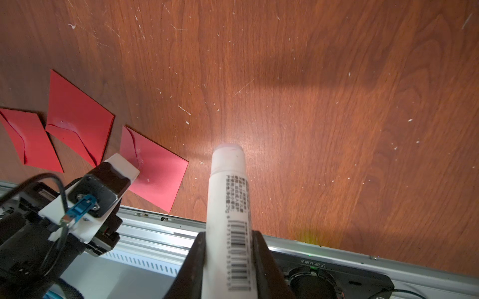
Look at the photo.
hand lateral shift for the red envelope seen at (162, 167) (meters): left by 0.105
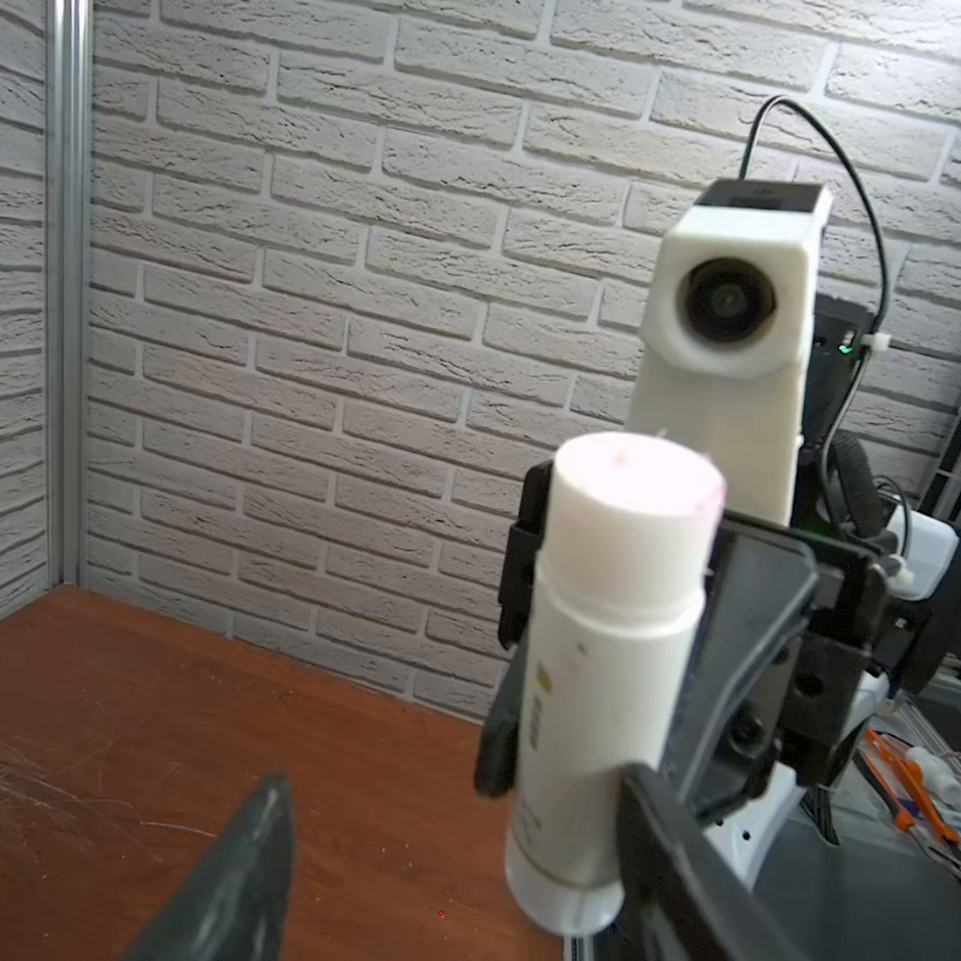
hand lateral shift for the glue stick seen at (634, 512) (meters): right by 0.022
